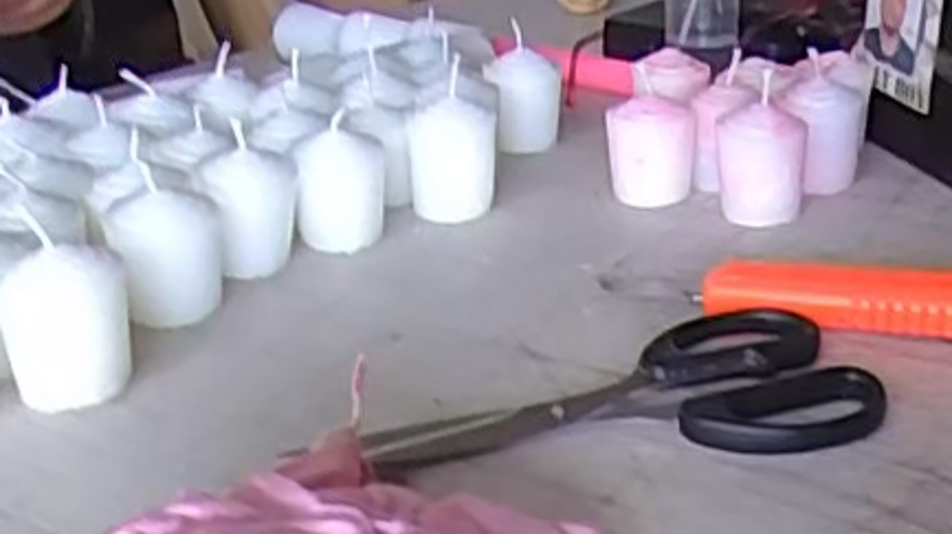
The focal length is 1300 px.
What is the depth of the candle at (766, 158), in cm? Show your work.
Edges: (765, 69), (764, 227)
Physical size ~ 6.8 cm
Size in pixels = sqrt((765 - 764)**2 + (227 - 69)**2) = 158 px
Distance = focal length * physical size / size in pixels = 1300 * 6.8 / 158 = 55.9 cm
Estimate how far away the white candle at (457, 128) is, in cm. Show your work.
Edges: (455, 52), (455, 223)
Physical size ~ 7.6 cm
Size in pixels = 223 - 52 = 171 px
Distance = focal length * physical size / size in pixels = 1300 * 7.6 / 171 = 57.8 cm
